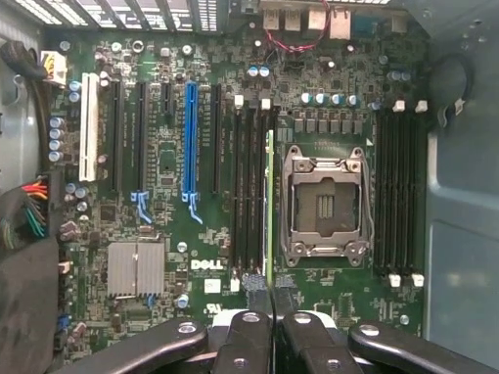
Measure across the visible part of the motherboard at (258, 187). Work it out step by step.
Actual size ~ 25.8 cm
Endpoints: (65, 196), (374, 183)
Apparent size = sqrt((374 - 65)**2 + (196 - 183)**2) = 309 px
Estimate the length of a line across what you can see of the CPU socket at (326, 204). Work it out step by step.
Actual size ~ 8.4 cm
Endpoints: (326, 158), (326, 257)
Apparent size = 257 - 158 = 99 px
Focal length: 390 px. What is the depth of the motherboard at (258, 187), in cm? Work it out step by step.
Depth = focal length * actual size / apparent size = 390 * 25.8 / 309 = 32.6 cm
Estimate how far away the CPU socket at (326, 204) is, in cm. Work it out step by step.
Depth = focal length * actual size / apparent size = 390 * 8.4 / 99 = 33.1 cm
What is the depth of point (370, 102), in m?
0.336
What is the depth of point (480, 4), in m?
0.227
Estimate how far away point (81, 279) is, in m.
0.315
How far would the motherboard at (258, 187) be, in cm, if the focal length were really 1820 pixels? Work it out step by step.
Depth = focal length * actual size / apparent size = 1820 * 25.8 / 309 = 152.0 cm
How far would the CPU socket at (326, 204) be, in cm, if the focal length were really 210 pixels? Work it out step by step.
Depth = focal length * actual size / apparent size = 210 * 8.4 / 99 = 17.8 cm
